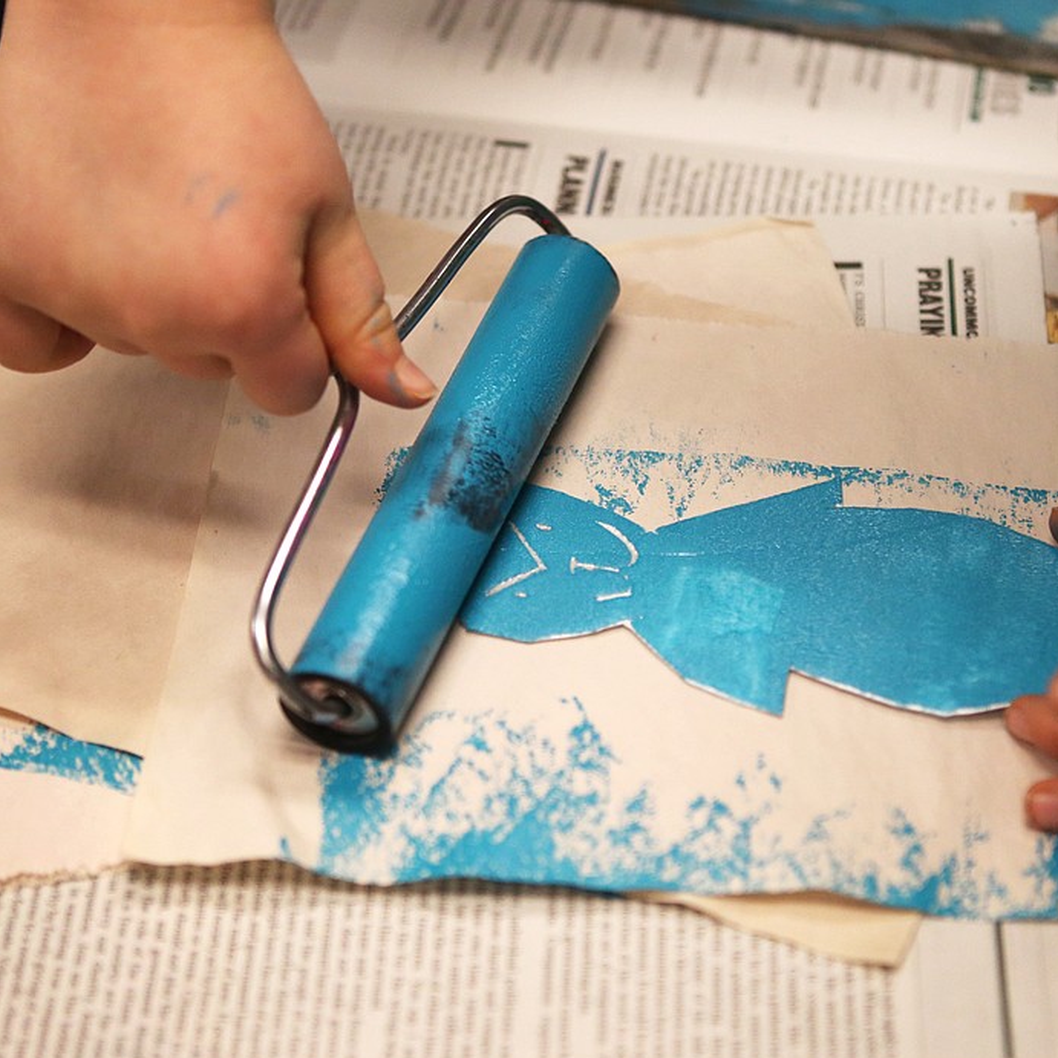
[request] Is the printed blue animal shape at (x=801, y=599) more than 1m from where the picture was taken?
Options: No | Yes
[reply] No
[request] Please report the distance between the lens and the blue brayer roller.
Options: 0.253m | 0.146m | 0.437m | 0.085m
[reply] 0.437m
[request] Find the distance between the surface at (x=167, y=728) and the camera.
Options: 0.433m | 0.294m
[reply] 0.433m
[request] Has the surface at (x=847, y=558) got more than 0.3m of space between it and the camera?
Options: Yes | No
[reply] Yes
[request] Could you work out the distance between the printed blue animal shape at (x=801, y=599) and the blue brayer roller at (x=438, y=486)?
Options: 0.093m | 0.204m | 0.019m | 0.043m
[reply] 0.093m
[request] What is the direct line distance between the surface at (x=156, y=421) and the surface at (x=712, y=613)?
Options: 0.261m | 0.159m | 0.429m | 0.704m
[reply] 0.159m
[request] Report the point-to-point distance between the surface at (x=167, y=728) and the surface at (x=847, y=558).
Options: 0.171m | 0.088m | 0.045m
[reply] 0.171m
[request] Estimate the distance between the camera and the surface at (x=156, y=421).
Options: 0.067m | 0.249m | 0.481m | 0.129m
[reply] 0.481m
